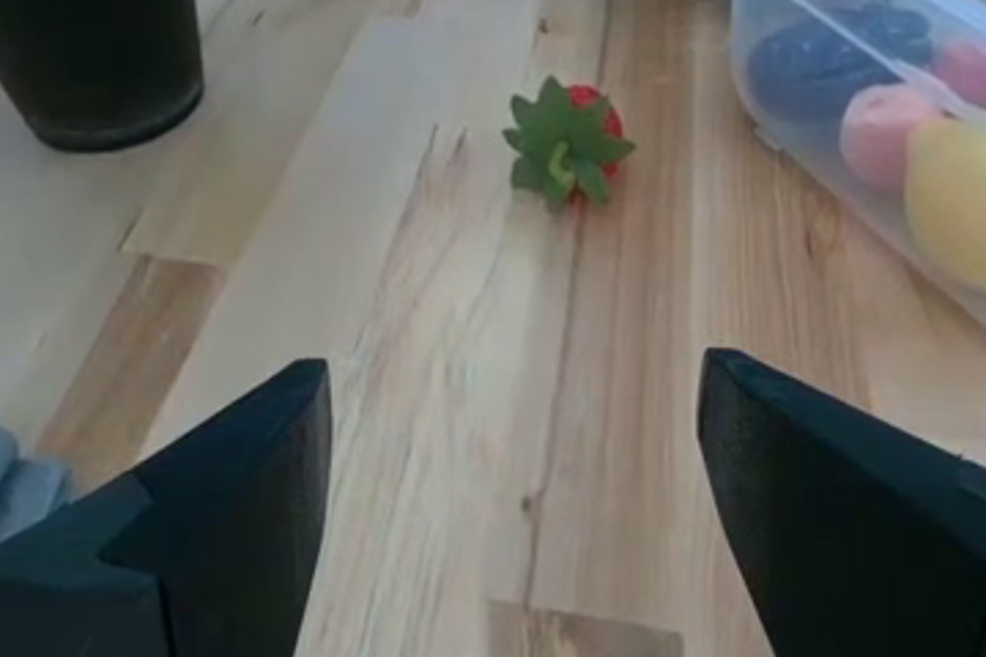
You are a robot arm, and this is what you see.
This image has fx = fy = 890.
- fingertips → the red toy strawberry at pixel x=568, y=135: 16.3 cm.
